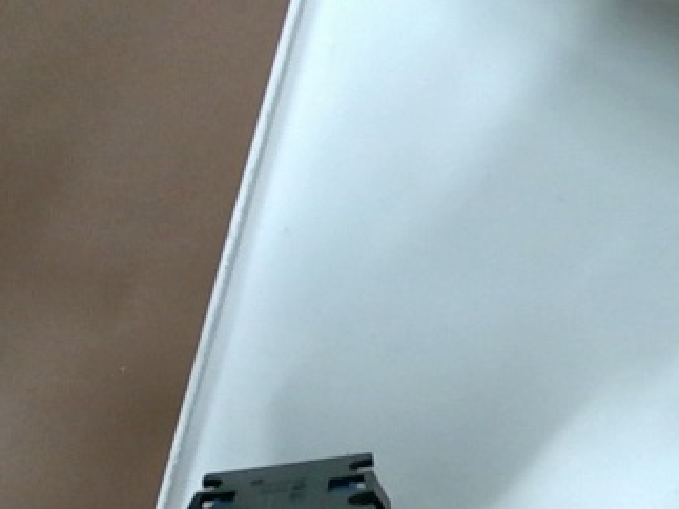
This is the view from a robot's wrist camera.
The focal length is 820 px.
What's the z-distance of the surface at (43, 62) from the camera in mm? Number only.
305
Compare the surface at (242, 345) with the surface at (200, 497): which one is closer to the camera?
surface at (200, 497)
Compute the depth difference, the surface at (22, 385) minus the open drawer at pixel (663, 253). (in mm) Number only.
144
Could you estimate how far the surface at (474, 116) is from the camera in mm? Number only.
177
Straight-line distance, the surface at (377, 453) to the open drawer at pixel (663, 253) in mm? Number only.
80
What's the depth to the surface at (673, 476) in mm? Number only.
190
